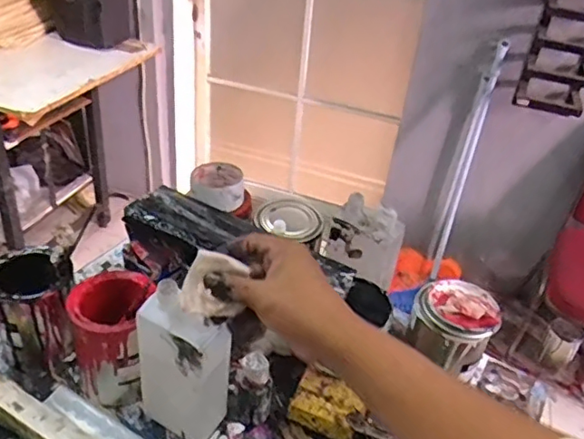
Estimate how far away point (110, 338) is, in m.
0.70
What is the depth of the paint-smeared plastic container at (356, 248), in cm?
81.4
